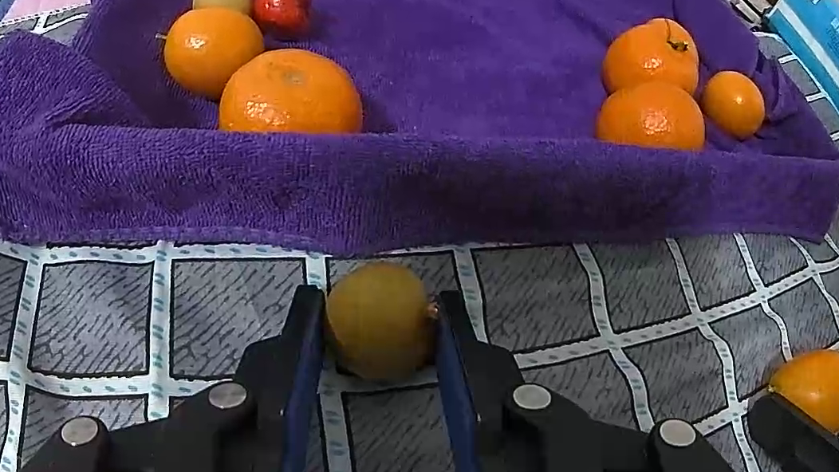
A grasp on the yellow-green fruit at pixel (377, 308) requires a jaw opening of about 0.023 metres.
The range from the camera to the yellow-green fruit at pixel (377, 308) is 0.106 metres.
